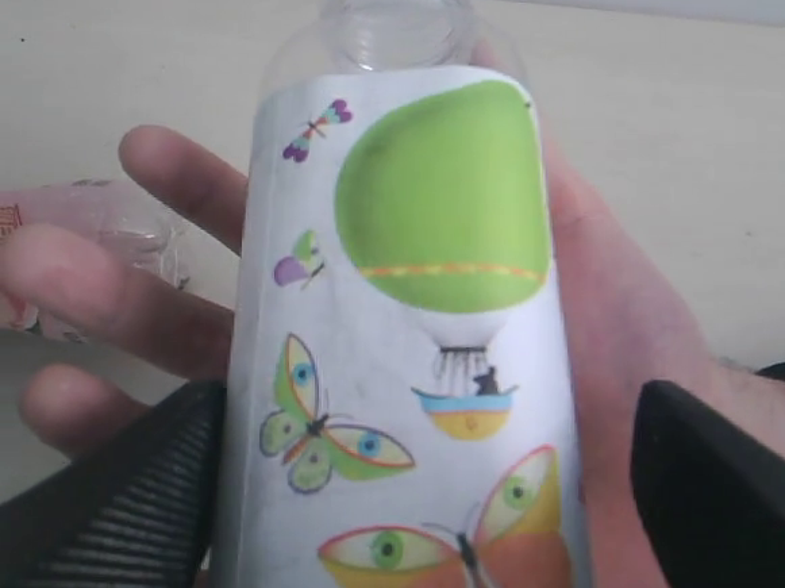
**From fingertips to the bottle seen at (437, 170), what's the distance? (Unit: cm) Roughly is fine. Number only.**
5

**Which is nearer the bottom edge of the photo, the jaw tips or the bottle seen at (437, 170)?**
the jaw tips

